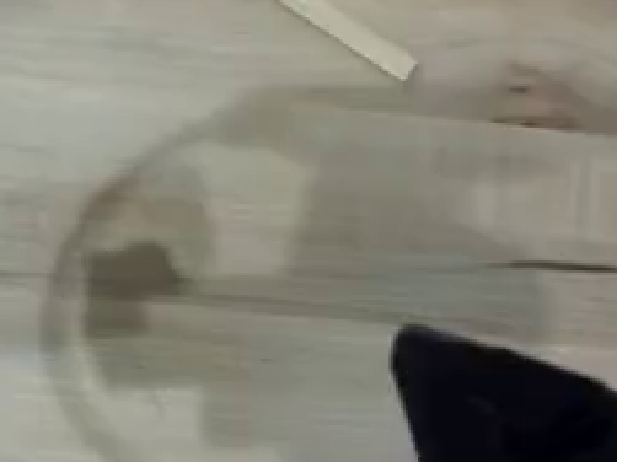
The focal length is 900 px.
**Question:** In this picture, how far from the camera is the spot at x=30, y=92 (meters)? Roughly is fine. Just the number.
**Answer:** 0.38

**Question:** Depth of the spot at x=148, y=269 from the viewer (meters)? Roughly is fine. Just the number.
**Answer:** 0.39

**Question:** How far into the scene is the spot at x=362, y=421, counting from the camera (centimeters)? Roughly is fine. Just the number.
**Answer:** 40

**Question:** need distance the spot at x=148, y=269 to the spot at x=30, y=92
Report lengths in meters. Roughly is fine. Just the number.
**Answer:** 0.09

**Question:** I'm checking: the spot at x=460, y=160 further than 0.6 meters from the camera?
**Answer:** Nope

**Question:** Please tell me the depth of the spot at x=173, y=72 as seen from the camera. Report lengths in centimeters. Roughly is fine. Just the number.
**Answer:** 39

